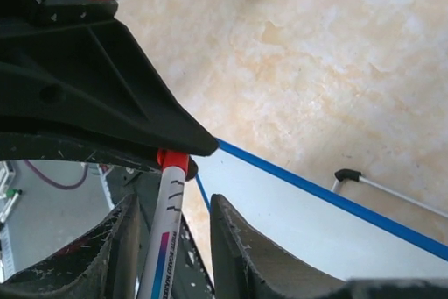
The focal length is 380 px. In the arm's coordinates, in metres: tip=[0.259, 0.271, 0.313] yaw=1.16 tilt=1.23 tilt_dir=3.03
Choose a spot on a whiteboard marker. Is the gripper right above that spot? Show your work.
Whiteboard marker: pixel (161, 260)
Going straight down, the gripper lands at: (176, 201)
Error right in the image ≈ 0.007 m (measured parallel to the ground, though from here the point appears left of the landing spot)
Error up in the image ≈ -0.022 m
Image right, in the arm's axes = (cos(yaw), sin(yaw)) = (cos(1.16), sin(1.16)) = (0.399, 0.917)
Image up, in the arm's axes = (-sin(yaw), cos(yaw)) = (-0.917, 0.399)
Move = error right * image right + error up * image up = 0.007 * (0.399, 0.917) + (-0.022) * (-0.917, 0.399) = (0.023, -0.002) m
New position = tip + move = (0.259, 0.271) + (0.023, -0.002) = (0.282, 0.269) m
Length of the move = sqrt(0.023^2 + (-0.002)^2) = 0.023 m
Lined up (within 0.02 m)? 0.023 >= 0.02, so no
